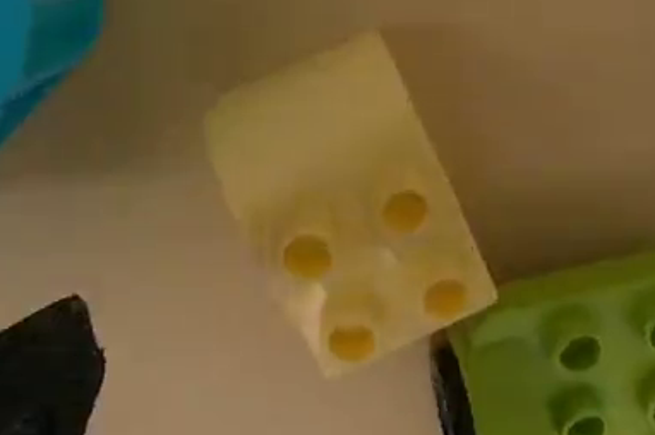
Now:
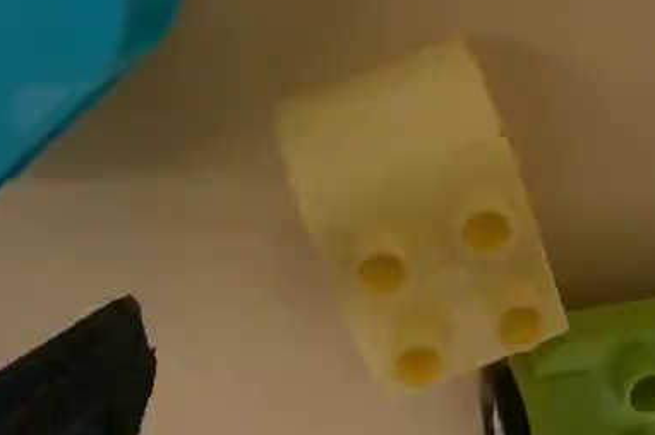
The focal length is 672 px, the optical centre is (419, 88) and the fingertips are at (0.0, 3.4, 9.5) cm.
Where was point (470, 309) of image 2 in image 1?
[396, 286]
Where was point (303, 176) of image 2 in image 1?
[228, 170]
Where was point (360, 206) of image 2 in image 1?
[282, 195]
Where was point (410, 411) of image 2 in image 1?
[359, 389]
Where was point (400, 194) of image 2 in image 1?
[320, 181]
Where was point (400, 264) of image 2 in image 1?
[325, 247]
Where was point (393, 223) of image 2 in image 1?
[316, 209]
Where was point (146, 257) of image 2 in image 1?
[93, 256]
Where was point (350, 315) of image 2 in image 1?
[282, 299]
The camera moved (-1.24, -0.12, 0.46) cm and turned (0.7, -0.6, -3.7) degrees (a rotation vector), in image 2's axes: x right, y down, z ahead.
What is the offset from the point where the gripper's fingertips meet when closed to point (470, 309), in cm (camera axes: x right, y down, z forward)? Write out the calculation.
Same point in image 1: (396, 286)
Lens distortion: small
Corrected for the turn = (396, 286) rotated by (-0.7, 0.6, 3.7) degrees = (390, 293)
Disparity in x = 390 − 470 = -80 px
Pixels from centre = 390 − 419 = -29 px
Depth = (focal length × move right − pixels from centre × move ahead) ÷ disparity = (672 × (-1.24) − (-29) × 0.46) ÷ (-80) = (-833.28 − (-13.34)) ÷ (-80) = -819.94 ÷ (-80) = 10.2 cm
Right of the camera = (x − centre x) × depth ÷ focal length = (470 − 419) × 10.2 ÷ 672 = 0.8 cm
Down from the camera = (y − centre y) × depth ÷ focal length = (309 − 88) × 10.2 ÷ 672 = 3.4 cm
Offset = (right, down, depth) − fingertips = (0.8, 3.4, 10.2) − (0.0, 3.4, 9.5) = (0.8, 0.0, 0.7) cm
Is that point where the fingertips would close? maybe
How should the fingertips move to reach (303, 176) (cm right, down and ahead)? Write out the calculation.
Same point in image 1: (228, 170)
Lens distortion: small
Corrected for the turn = (228, 170) rotated by (-0.7, 0.6, 3.7) degrees = (230, 166)
Disparity in x = 230 − 303 = -73 px
Pixels from centre = 230 − 419 = -189 px
Depth = (focal length × move right − pixels from centre × move ahead) ÷ disparity = (672 × (-1.24) − (-189) × 0.46) ÷ (-73) = (-833.28 − (-86.94)) ÷ (-73) = -746.34 ÷ (-73) = 10.2 cm
Right of the camera = (x − centre x) × depth ÷ focal length = (303 − 419) × 10.2 ÷ 672 = -1.8 cm
Down from the camera = (y − centre y) × depth ÷ focal length = (176 − 88) × 10.2 ÷ 672 = 1.3 cm
Offset = (right, down, depth) − fingertips = (-1.8, 1.3, 10.2) − (0.0, 3.4, 9.5) = (-1.8, -2.1, 0.7) cm
Is that point where the fingertips would close? no
